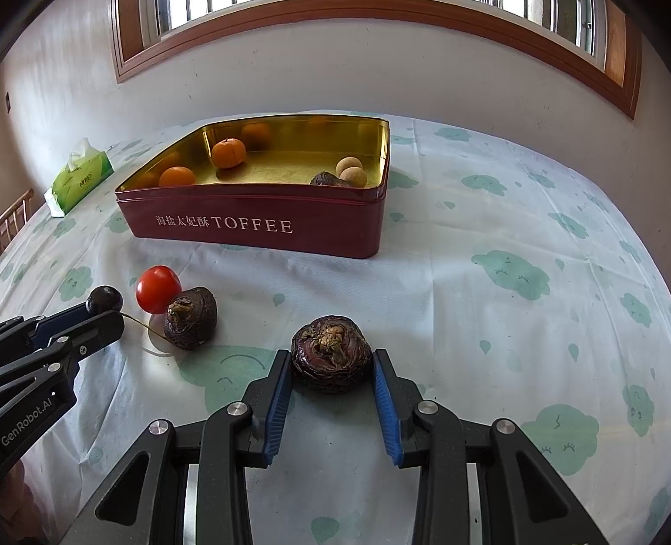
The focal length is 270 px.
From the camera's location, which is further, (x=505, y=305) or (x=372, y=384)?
(x=505, y=305)

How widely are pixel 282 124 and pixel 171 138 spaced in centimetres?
33.5

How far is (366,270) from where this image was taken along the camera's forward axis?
0.554 ft

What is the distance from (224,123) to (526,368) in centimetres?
39.0

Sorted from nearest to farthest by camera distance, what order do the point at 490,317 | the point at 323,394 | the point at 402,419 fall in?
the point at 402,419, the point at 323,394, the point at 490,317

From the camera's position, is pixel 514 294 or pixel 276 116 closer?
pixel 514 294

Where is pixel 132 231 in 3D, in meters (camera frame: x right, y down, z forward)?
(-0.194, -0.043, 0.201)

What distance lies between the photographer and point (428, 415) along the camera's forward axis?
70mm

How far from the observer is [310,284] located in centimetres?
16.2

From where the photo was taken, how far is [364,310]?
14.8 centimetres

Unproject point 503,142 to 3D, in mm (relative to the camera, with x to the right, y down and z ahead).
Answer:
(306, -244, 378)

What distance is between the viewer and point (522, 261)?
0.580 ft

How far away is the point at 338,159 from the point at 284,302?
0.200 metres

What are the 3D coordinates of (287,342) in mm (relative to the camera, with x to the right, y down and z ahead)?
(-25, 37, 135)

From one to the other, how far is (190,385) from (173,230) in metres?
0.131

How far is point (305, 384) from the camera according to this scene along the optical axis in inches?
4.38

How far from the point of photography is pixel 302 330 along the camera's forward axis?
120 millimetres

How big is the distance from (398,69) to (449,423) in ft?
2.056

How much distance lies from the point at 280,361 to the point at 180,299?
69mm

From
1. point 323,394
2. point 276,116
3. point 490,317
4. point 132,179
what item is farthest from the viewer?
point 276,116

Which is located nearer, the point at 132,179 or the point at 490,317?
the point at 490,317

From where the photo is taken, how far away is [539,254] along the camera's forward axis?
183mm

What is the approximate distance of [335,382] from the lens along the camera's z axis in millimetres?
104
